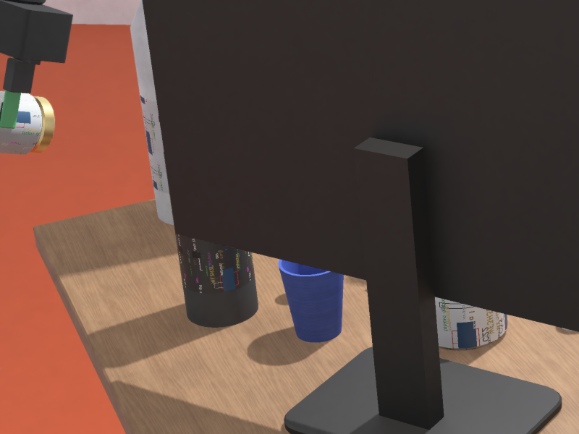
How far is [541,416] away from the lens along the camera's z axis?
5.485ft

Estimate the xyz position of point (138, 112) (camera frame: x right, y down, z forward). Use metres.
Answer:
(-0.401, -0.278, 4.900)

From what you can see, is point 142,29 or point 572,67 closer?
point 572,67

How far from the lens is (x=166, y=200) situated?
83.77 inches

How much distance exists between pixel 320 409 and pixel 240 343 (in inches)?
6.87

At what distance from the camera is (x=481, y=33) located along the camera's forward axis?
1.49m

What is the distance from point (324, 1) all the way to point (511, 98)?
190mm

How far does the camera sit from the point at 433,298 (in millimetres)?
1633

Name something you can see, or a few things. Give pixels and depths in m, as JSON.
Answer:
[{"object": "cup", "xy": [313, 301], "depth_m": 1.828}]

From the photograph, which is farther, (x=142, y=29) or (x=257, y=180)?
(x=142, y=29)

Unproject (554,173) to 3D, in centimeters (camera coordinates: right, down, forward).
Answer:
(21.6, -3.5, 150.2)

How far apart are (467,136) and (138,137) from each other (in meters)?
3.25

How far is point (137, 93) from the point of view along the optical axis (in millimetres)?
5025

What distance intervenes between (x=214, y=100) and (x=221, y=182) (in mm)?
85

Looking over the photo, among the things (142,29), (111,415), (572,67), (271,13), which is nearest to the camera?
(572,67)

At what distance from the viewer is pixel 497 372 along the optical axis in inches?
69.57

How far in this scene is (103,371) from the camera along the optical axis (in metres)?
1.85

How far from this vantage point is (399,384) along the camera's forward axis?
1.67m
